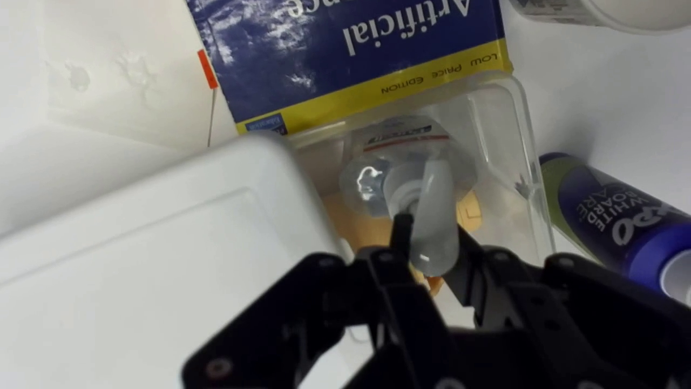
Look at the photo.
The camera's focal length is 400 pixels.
d(the point at (74, 127), the bottle at (407, 181)):
278 mm
more distant of the bottle at (407, 181) / the point at (249, 80):
The point at (249, 80)
depth at the point at (146, 359):
229 mm
the point at (581, 346) depth from viewpoint:
81 mm
